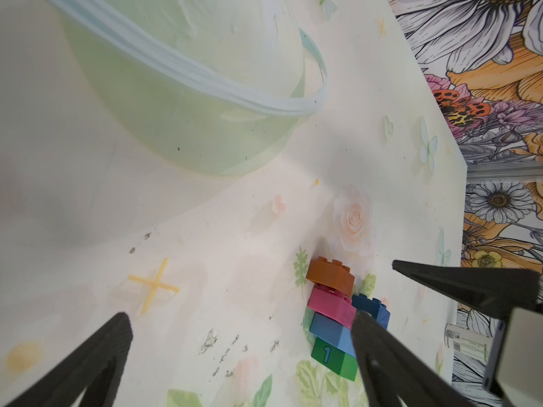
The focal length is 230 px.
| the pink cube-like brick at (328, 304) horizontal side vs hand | right |
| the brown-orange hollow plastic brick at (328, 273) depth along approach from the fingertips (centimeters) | 9.9 |
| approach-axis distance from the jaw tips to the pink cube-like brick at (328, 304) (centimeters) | 8.9 |
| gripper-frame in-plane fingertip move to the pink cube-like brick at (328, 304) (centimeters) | right by 8.2; down by 9.7 |
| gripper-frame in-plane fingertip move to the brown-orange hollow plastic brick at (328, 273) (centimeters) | right by 8.0; down by 6.9 |
